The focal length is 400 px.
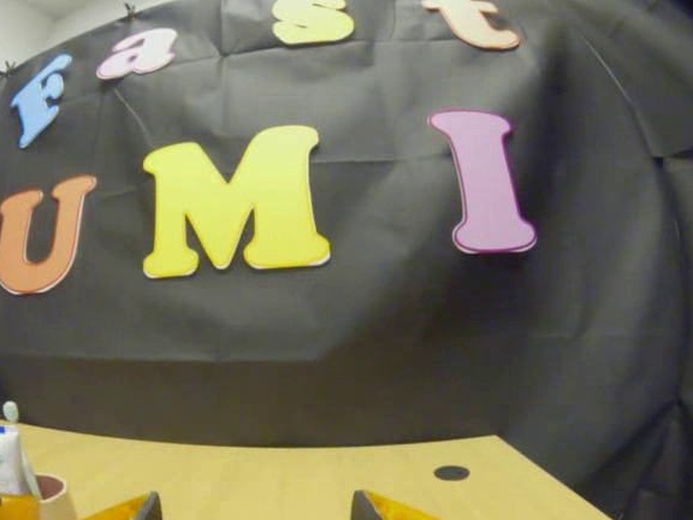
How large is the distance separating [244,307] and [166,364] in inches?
7.36

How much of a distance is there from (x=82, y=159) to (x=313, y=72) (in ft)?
1.90

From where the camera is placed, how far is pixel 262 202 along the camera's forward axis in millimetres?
682

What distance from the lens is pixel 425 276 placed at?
0.63 meters

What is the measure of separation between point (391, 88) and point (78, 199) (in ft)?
2.39

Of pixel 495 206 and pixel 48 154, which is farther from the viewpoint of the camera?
pixel 48 154

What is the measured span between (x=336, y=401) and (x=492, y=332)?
0.30 m

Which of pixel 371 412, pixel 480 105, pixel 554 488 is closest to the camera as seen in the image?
pixel 554 488

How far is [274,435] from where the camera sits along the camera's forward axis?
1.970 feet

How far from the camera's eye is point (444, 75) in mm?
721

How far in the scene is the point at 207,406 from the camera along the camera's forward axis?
603 millimetres

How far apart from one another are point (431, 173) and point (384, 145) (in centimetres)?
10.8

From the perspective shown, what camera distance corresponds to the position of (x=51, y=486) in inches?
8.98

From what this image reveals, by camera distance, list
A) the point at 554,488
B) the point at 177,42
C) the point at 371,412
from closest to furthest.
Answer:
the point at 554,488, the point at 371,412, the point at 177,42

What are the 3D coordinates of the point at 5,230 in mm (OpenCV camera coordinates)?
(-832, -138, 688)

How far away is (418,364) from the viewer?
0.61 meters

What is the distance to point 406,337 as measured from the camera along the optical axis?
0.62 m

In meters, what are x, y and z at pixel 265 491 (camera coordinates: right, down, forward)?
(-0.096, 0.349, 0.422)

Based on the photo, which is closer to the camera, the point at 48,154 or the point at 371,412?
the point at 371,412

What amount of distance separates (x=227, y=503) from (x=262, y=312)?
0.36 m

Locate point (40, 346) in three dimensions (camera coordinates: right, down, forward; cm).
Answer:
(-64.3, 18.2, 60.9)

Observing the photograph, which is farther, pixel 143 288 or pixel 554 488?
pixel 143 288

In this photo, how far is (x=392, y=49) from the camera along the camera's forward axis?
2.483 feet
